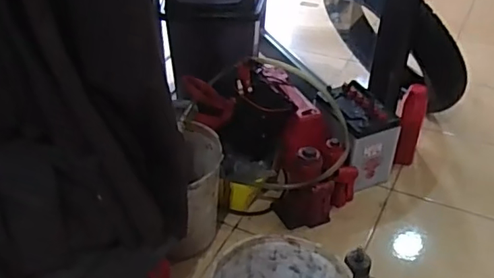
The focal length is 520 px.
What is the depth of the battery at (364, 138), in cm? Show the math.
Edge pixels: (345, 83), (388, 179)
True size ≈ 26.9 cm
Size in the image = √((388 − 345)² + (179 − 83)²) = 105 px
Depth = focal length × true size / size in the image = 520 × 26.9 / 105 = 133.2 cm
